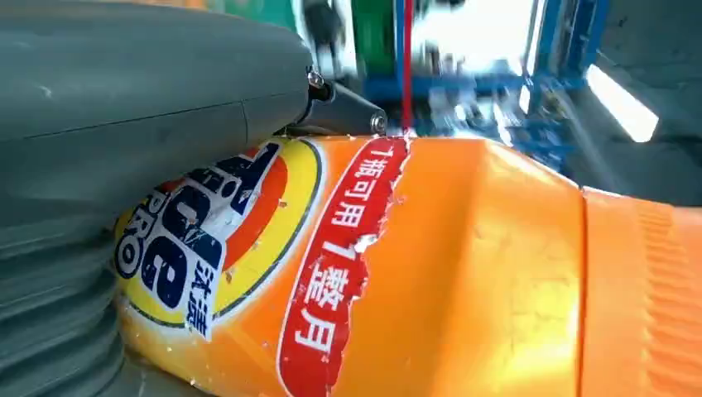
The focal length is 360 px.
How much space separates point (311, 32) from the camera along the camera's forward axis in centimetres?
88.8
